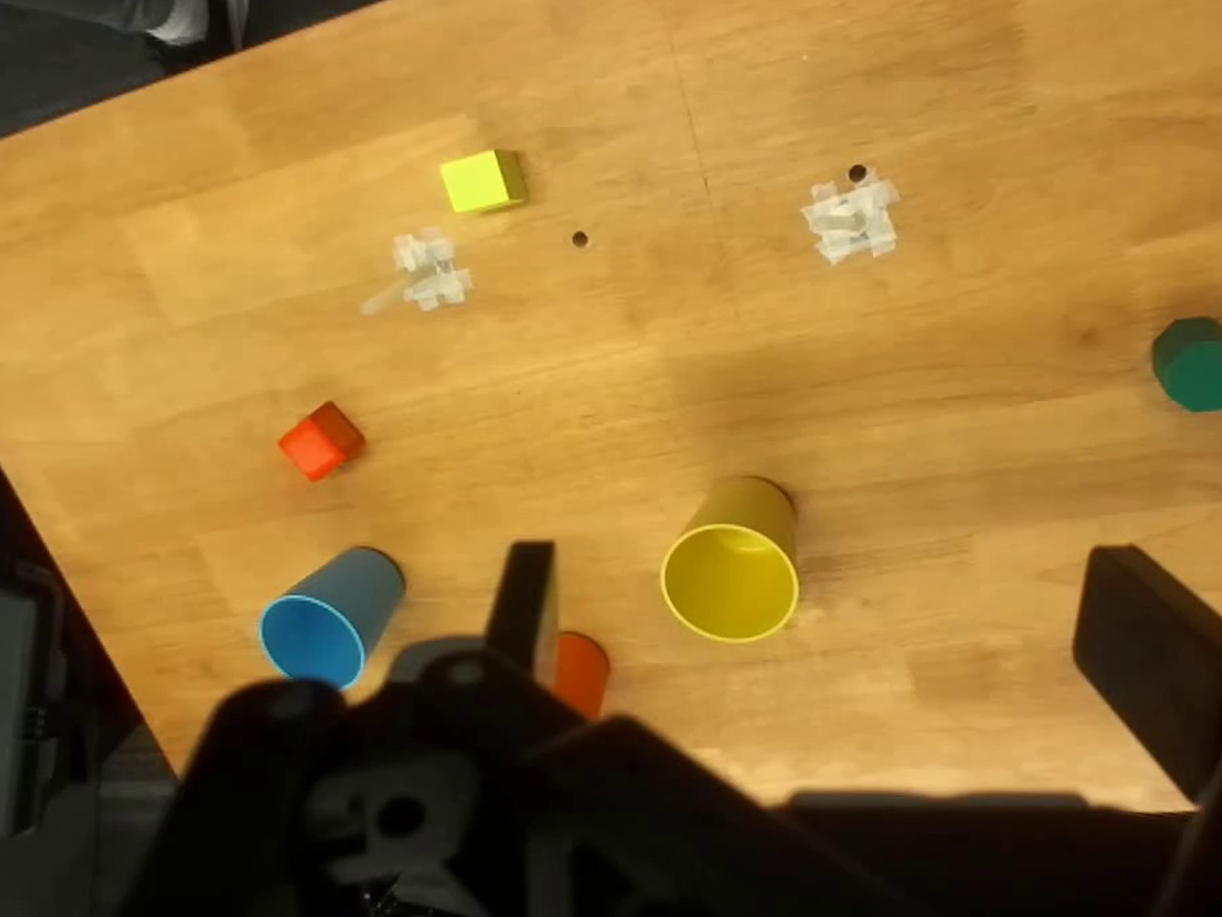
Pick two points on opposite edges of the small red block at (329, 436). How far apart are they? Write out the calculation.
Physical span ≈ 4.6 cm
Edge pixels: (297, 467), (349, 419)
Span in pixels = √((349 − 297)² + (467 − 419)²) = 71 px
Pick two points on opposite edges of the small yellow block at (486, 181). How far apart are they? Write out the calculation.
Physical span ≈ 4.4 cm
Edge pixels: (446, 190), (523, 173)
Span in pixels = √((523 − 446)² + (190 − 173)²) = 79 px
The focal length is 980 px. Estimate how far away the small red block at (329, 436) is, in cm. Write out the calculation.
Distance = focal length × physical span / span in pixels = 980 × 4.6 / 71 = 63.5 cm
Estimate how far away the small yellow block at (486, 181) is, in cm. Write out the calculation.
Distance = focal length × physical span / span in pixels = 980 × 4.4 / 79 = 54.6 cm
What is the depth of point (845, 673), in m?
0.654
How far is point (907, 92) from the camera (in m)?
0.493
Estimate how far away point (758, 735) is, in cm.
69.5
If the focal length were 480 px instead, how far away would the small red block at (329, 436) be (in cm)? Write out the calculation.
Distance = focal length × physical span / span in pixels = 480 × 4.6 / 71 = 31.1 cm
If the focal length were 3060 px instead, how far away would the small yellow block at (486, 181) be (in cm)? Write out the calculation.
Distance = focal length × physical span / span in pixels = 3060 × 4.4 / 79 = 170.4 cm
